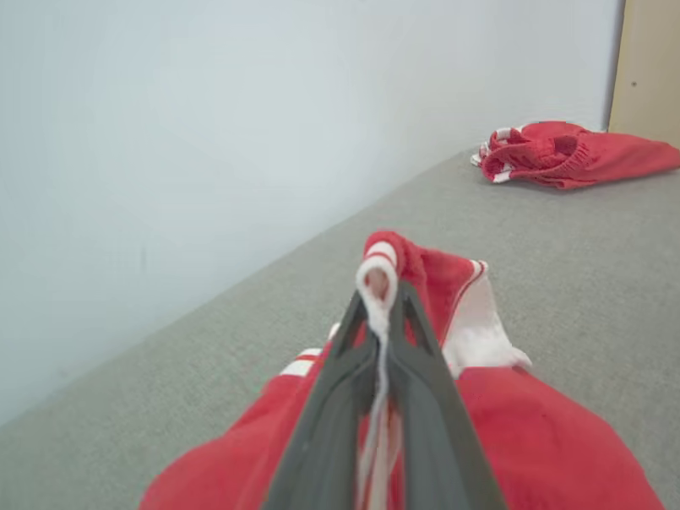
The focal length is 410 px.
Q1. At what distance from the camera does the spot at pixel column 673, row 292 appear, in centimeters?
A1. Somewhere near 25.6cm.

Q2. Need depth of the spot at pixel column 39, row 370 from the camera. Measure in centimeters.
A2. 42.7cm from the camera.

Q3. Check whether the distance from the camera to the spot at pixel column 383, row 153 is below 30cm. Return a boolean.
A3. false

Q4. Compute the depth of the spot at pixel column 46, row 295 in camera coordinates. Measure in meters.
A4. Approximately 0.445m.

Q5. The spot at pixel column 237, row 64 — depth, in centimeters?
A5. I'd say 50.3cm.

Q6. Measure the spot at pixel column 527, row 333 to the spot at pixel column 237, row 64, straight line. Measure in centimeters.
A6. About 44.2cm, straight-line.

